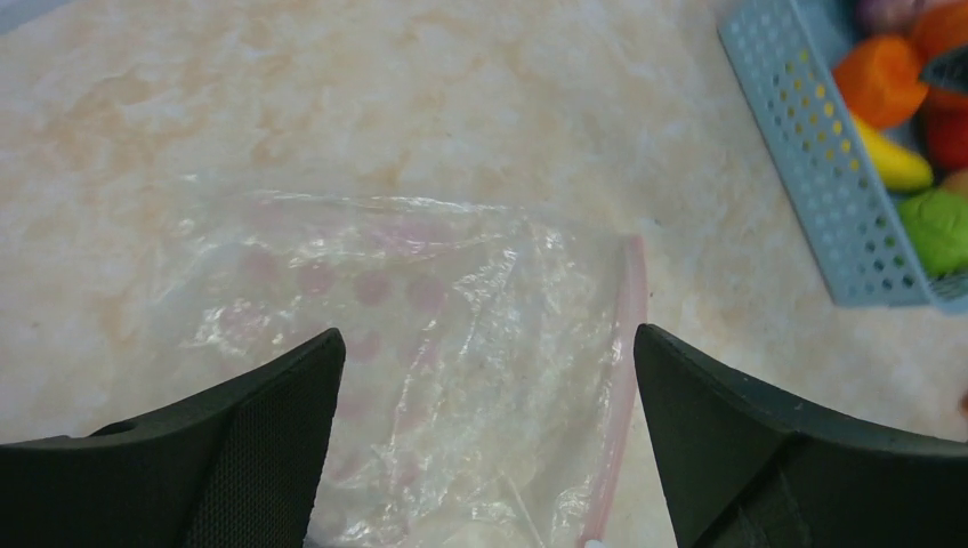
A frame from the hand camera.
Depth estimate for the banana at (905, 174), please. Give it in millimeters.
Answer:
401 millimetres
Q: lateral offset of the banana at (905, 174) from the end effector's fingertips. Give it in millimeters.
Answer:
340 millimetres right
